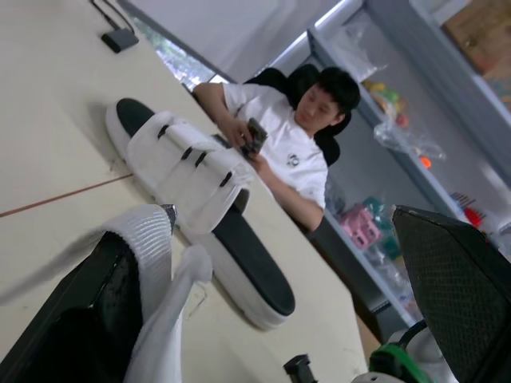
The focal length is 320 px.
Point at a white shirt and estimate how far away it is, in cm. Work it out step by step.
Pixel: (295, 159)
Edges: (243, 84), (324, 196)
Apparent size = √((324 - 243)² + (196 - 84)²) = 138 px
Actual size ≈ 51.3 cm
Depth = focal length · actual size / apparent size = 320 · 51.3 / 138 = 119.0 cm
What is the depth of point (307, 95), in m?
1.111
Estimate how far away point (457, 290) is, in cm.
6.8
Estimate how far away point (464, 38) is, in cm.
125.3
